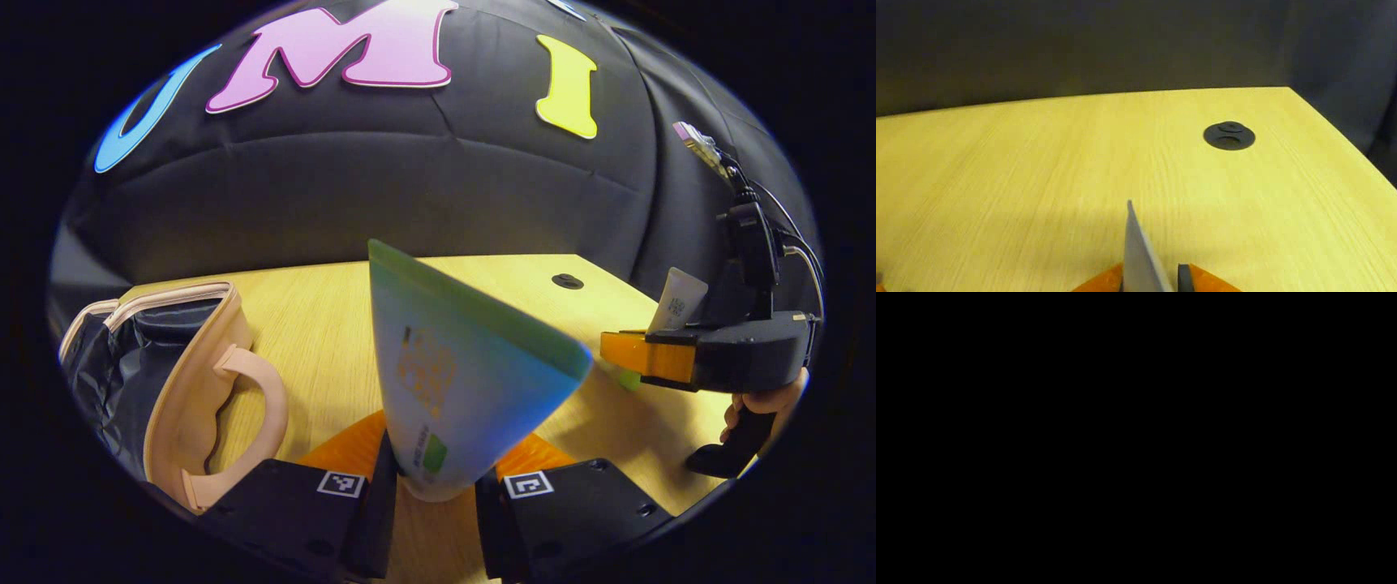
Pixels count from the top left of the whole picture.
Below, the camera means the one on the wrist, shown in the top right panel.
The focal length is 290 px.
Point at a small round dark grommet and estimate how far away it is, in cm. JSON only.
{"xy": [1229, 136], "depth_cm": 29.7}
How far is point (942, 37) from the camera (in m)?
0.291
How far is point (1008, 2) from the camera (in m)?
0.282
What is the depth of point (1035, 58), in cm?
34.5
